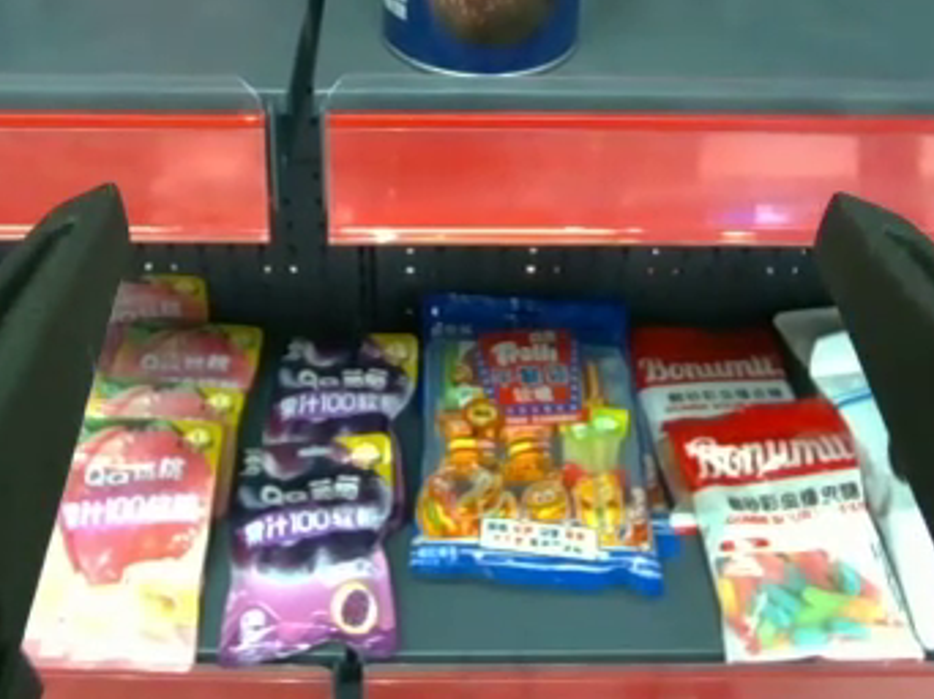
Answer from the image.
The candy bags at (536, 435) measures 0.149 meters across.
The candy bags at (536, 435) sits 0.627 meters from the camera.
